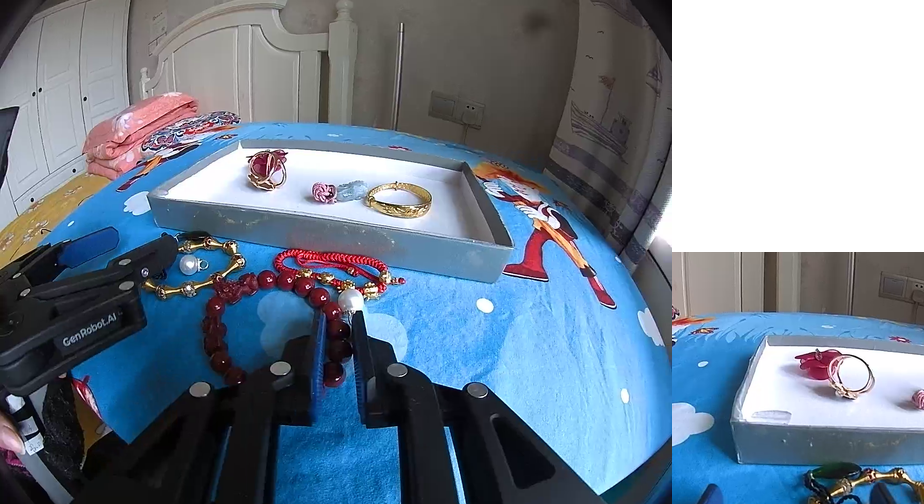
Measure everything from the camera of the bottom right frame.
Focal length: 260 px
**Question:** which is nearer, the spot at pixel (723, 328) or the green oval pendant @ (836, 472)
**Answer:** the green oval pendant @ (836, 472)

**Question:** What is the depth value of the spot at pixel (680, 271)?
**Answer:** 907 mm

**Question:** Range to the spot at pixel (680, 294)?
**Answer:** 946 mm

